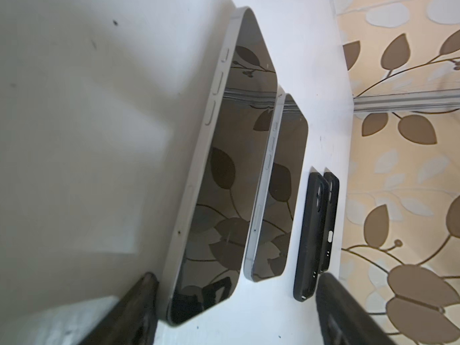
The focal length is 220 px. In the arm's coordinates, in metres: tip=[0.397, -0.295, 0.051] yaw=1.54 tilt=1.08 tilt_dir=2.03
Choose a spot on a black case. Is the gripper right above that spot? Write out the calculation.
Black case: pixel (309, 251)
Going straight down, the gripper lands at: (193, 272)
Error right in the image: about 0.219 m
Error up in the image: about -0.070 m, ignoring height (the point only appears above the landing spot because of the viewpoint)
Image right, in the arm's axes = (cos(yaw), sin(yaw)) = (cos(1.54), sin(1.54)) = (0.031, 1.000)
Image up, in the arm's axes = (-sin(yaw), cos(yaw)) = (-1.000, 0.031)
Move = error right * image right + error up * image up = 0.219 * (0.031, 1.000) + (-0.070) * (-1.000, 0.031) = (0.077, 0.217) m
Target = tip + move = (0.397, -0.295) + (0.077, 0.217) = (0.474, -0.078) m
Distance to move = sqrt(0.077^2 + 0.217^2) = 0.230 m
Lined up (within 0.02 m)? 0.230 >= 0.02, so no
